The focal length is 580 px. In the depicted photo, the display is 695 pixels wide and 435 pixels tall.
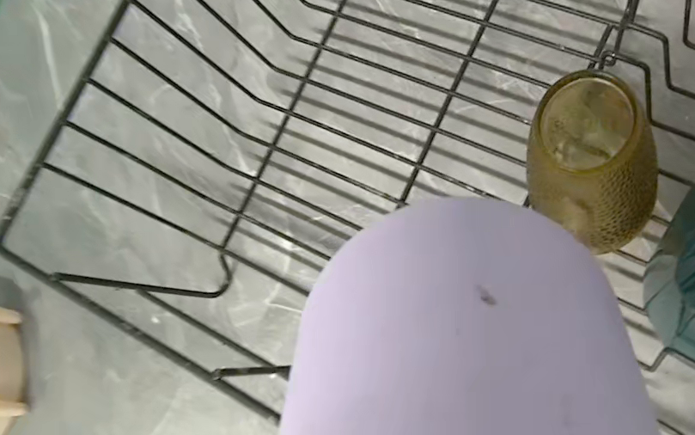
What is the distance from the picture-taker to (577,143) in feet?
0.84

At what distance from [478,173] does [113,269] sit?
29.4 cm

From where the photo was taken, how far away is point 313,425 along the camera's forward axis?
0.09 m

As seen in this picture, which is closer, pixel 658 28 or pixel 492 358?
pixel 492 358

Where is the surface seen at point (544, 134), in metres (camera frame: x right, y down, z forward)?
(0.094, -0.037, 0.267)

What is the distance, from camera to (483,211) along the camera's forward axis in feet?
0.38

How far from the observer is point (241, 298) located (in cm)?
43.9

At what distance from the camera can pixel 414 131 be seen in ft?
1.37

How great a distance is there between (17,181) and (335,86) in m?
0.29

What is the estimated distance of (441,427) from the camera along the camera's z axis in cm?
7.6

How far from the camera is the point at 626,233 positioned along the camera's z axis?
28.7cm

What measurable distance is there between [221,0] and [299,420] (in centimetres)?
49.2

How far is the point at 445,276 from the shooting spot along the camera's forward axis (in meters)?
0.10

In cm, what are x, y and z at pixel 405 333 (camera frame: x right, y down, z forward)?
(1.0, 1.8, 9.3)

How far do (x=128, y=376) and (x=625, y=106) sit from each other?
0.39m

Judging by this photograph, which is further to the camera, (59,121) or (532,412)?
(59,121)

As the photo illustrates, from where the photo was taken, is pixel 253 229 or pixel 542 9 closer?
pixel 542 9

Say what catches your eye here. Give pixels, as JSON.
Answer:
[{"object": "olive glass tumbler", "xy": [592, 174]}]
